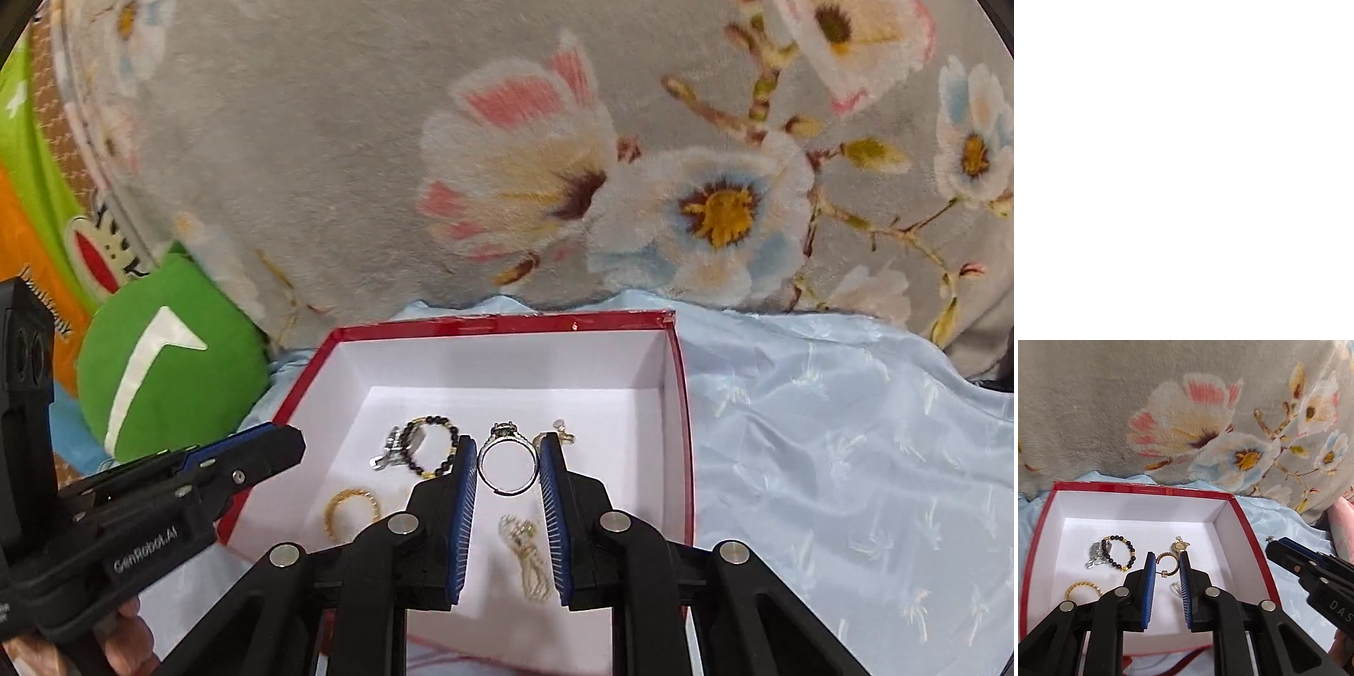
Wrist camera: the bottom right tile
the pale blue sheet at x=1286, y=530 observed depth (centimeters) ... 46.2
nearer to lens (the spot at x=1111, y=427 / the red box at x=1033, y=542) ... red box at x=1033, y=542
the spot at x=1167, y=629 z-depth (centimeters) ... 22.8
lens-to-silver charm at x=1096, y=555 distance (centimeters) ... 26.1
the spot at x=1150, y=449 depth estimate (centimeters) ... 31.8
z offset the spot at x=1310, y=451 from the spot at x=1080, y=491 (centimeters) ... 13.2
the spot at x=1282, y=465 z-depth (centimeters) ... 43.1
